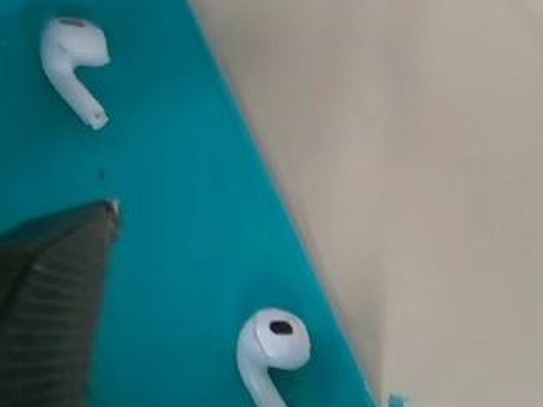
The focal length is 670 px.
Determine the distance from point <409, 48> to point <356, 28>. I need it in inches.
About 0.9 in.
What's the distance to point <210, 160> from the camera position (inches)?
About 9.3 in.
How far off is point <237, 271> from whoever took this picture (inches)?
Close to 8.8 in.
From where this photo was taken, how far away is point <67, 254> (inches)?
Somewhere near 3.3 in.
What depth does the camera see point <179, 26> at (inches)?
It's 9.9 in away.
